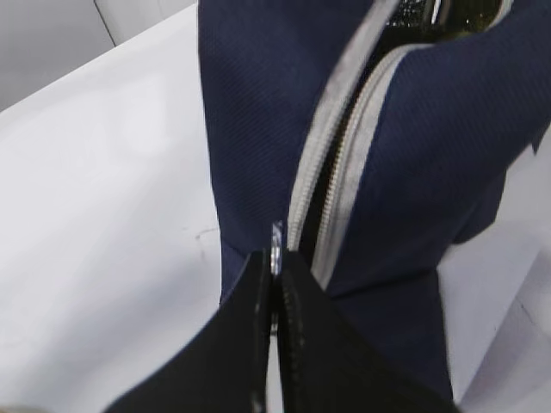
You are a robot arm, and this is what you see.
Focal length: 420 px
- How much farther into the scene does pixel (135, 73) lie than pixel (289, 288) in inches?
- 20.0 inches
- How much farther into the scene does pixel (481, 299) lie than pixel (319, 303) in inches?
- 7.0 inches
- How much farther into the scene does pixel (2, 132) lie than pixel (165, 387) in inches?
- 19.8 inches
